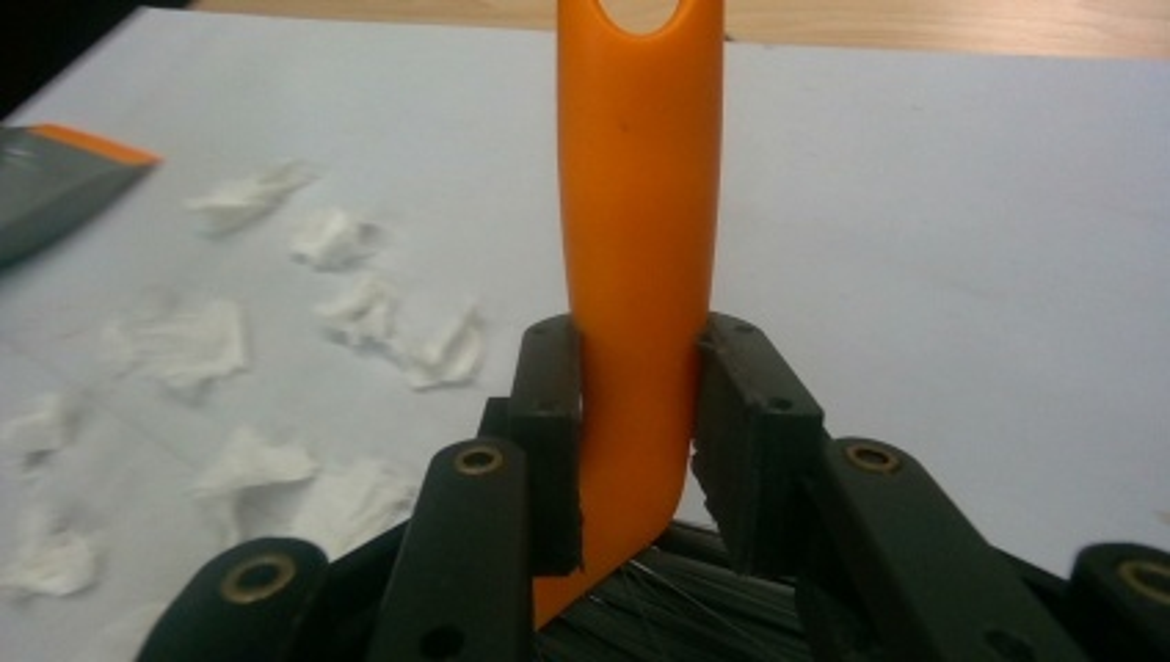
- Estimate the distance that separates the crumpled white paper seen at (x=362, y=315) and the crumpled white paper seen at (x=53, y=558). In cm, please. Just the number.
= 15.3
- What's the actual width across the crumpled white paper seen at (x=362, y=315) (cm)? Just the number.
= 3.2
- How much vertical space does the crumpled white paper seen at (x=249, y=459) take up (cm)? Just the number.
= 2.5
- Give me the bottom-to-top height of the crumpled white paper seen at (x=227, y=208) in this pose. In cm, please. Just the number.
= 1.8
